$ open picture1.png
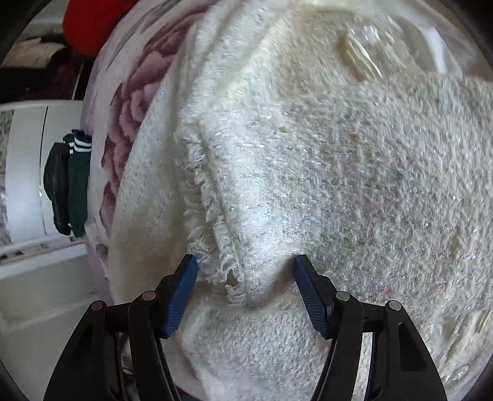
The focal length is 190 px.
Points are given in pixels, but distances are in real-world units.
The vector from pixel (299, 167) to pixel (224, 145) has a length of 4.1 cm.
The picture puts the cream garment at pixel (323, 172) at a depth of 9.3 cm.
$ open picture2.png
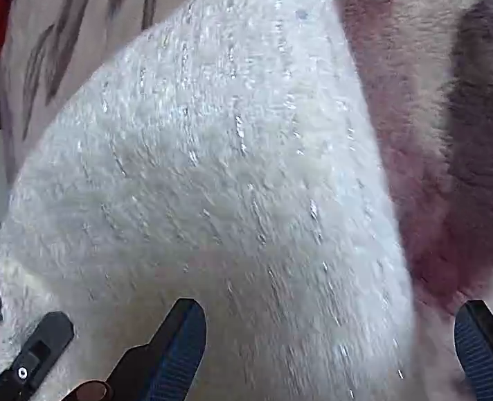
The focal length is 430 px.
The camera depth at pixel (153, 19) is 25.0 cm.
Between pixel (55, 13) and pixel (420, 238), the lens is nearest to pixel (420, 238).
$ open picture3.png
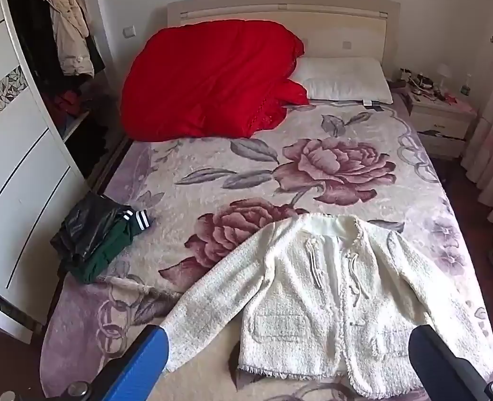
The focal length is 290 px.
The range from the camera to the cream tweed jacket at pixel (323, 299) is 70.5 cm.
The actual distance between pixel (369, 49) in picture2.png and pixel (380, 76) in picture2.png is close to 1.0 cm.
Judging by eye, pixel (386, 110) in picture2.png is 13.7 cm from the camera.
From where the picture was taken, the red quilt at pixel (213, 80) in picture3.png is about 125.2 cm away.
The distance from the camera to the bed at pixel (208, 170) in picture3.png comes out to 113.5 cm.
